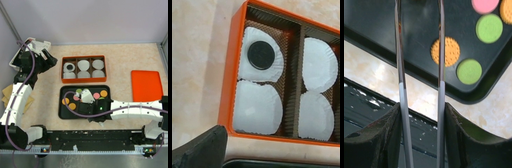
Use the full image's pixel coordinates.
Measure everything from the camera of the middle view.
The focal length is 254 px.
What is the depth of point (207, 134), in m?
0.12
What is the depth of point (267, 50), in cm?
41.7
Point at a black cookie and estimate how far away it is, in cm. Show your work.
Location: (261, 55)
Edge pixels: (261, 41), (261, 69)
Apparent span = 69 - 41 = 28 px
Physical span: about 4.8 cm
Distance = focal length * physical span / apparent span = 254 * 4.8 / 28 = 43.5 cm
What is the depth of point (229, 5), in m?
0.41
